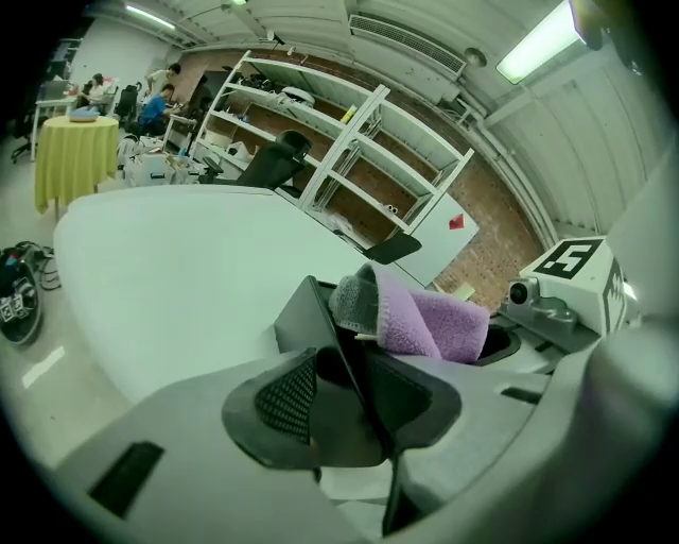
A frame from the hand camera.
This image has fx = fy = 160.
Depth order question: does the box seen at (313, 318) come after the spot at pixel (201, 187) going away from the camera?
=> no
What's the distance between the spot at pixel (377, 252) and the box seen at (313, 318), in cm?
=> 111.1cm
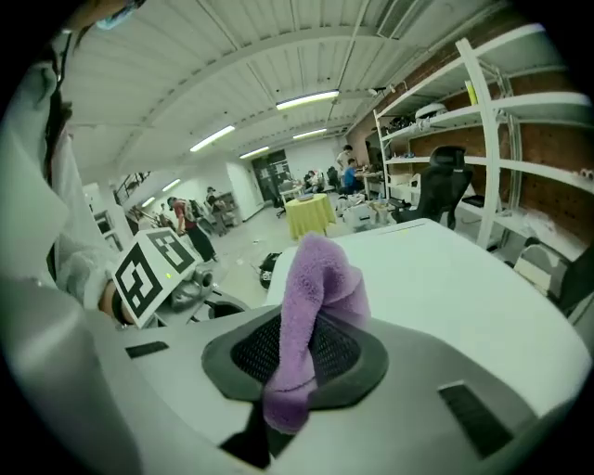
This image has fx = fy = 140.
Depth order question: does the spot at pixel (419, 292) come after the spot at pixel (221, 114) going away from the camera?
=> no
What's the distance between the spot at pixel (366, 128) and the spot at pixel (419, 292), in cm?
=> 509.9cm
